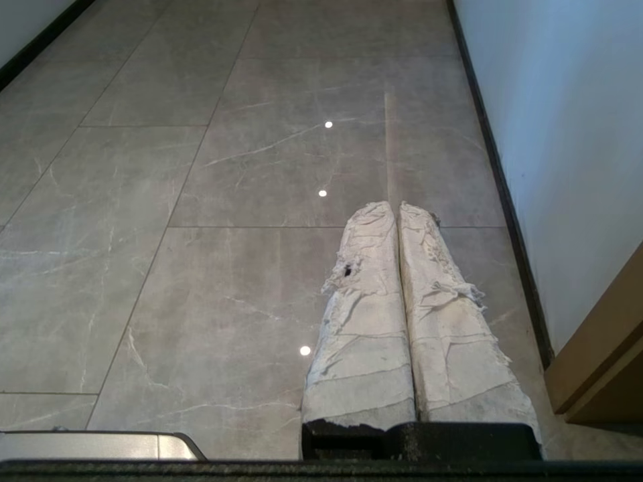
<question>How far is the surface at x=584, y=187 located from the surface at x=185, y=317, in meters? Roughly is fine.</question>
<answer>Best guess: 0.76 m.</answer>
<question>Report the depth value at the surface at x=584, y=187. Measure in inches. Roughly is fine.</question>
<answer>The camera is 25 in from the surface at x=584, y=187.</answer>
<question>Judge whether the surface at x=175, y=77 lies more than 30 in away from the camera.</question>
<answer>Yes.</answer>
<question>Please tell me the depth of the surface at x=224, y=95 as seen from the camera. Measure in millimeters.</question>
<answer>The camera is 1424 mm from the surface at x=224, y=95.</answer>
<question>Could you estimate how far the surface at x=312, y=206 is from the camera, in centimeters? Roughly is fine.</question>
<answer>The surface at x=312, y=206 sits about 107 cm away.</answer>
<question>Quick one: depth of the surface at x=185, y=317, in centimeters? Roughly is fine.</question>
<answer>Approximately 89 cm.</answer>
